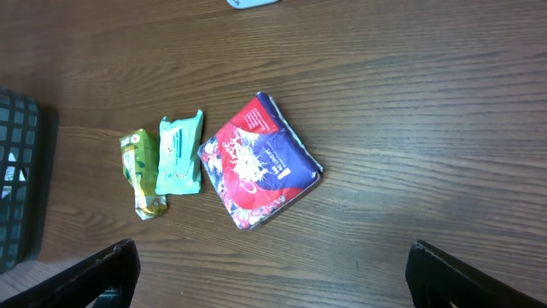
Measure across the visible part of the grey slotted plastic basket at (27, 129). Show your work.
Physical span ≈ 32.4 cm
Edges: (28, 97), (28, 257)
Span in the image = 257 - 97 = 160 px
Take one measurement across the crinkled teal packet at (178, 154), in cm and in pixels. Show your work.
Physical span ≈ 11.6 cm
Edges: (177, 194), (180, 119)
Span in the image = √((180 - 177)² + (194 - 119)²) = 75 px
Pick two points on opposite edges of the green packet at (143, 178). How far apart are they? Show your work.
Physical span ≈ 14.3 cm
Edges: (137, 130), (149, 218)
Span in the image = √((149 - 137)² + (218 - 130)²) = 89 px
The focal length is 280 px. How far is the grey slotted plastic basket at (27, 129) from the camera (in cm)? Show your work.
Distance from the camera = focal length · physical span / span in the image = 280 · 32.4 / 160 = 56.7 cm
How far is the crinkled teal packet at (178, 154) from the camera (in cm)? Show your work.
Distance from the camera = focal length · physical span / span in the image = 280 · 11.6 / 75 = 43.3 cm
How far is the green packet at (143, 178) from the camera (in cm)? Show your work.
Distance from the camera = focal length · physical span / span in the image = 280 · 14.3 / 89 = 45.0 cm
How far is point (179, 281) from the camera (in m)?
0.43
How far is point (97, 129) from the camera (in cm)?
54.7
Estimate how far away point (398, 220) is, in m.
0.32
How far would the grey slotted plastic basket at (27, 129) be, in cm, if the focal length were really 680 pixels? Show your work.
Distance from the camera = focal length · physical span / span in the image = 680 · 32.4 / 160 = 137.7 cm
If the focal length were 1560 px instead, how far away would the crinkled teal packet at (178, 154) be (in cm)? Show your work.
Distance from the camera = focal length · physical span / span in the image = 1560 · 11.6 / 75 = 241.3 cm
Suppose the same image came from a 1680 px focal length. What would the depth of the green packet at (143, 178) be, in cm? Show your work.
Distance from the camera = focal length · physical span / span in the image = 1680 · 14.3 / 89 = 269.9 cm
